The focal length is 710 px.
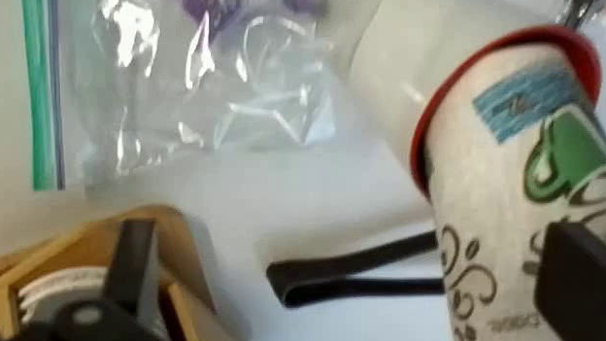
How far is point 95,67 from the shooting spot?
313 millimetres

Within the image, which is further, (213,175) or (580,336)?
(213,175)

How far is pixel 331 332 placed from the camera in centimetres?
52.0

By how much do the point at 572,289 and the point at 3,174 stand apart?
27.2 cm

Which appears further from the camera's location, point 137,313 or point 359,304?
point 359,304

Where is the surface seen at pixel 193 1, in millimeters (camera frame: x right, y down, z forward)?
(-49, -76, 317)

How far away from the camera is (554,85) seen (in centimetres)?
26.9

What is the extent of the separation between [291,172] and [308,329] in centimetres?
14.7

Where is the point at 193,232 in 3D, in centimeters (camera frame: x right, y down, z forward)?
(-6.4, 3.6, 41.0)

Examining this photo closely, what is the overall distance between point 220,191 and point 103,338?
294mm

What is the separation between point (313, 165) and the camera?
41.7 centimetres

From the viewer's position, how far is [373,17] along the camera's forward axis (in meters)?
0.329

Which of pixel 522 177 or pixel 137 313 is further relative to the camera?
pixel 522 177

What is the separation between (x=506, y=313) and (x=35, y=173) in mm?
210

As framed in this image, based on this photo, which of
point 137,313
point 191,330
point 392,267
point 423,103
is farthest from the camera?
point 392,267

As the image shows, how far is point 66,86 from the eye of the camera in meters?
0.310

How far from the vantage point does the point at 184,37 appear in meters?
0.320

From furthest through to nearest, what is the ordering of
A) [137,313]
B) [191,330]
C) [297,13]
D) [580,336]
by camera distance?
[191,330], [297,13], [580,336], [137,313]

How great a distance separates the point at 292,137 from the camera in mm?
348

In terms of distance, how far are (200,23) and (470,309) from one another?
16.7 cm

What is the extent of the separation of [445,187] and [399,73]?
53 millimetres

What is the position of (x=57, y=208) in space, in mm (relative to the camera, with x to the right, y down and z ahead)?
(-128, 20, 361)

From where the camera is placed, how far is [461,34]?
0.293m
